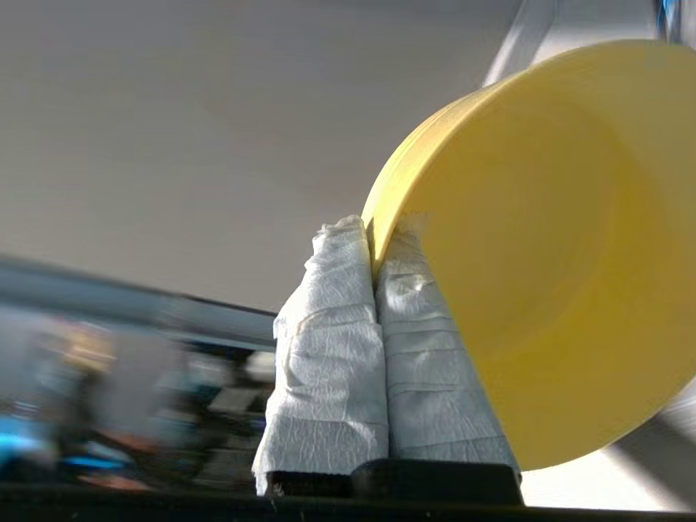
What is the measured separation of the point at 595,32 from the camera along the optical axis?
0.536 metres

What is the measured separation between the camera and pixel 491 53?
0.628 m

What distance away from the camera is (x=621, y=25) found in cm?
51.6

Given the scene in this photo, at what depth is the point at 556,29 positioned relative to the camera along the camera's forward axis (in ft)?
1.932
